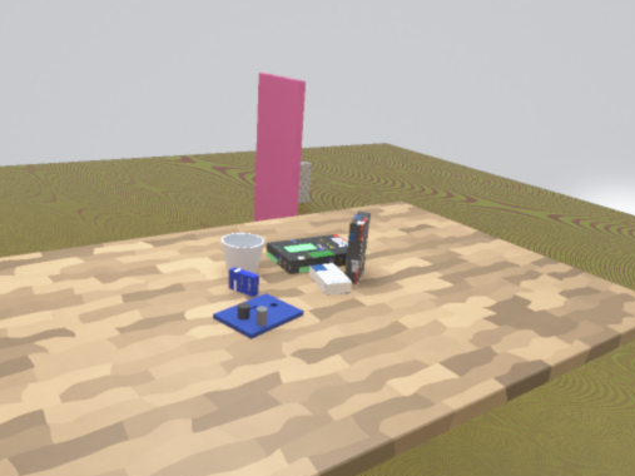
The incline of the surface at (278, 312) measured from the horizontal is 2°.
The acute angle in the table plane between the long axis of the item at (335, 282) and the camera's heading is 23°.
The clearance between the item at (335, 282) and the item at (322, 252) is 1.9 cm.
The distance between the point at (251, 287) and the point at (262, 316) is 11.8 cm.
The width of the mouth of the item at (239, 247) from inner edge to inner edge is 7.1 cm.
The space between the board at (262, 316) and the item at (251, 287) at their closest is 1.4 cm.
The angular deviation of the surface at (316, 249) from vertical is 89°.
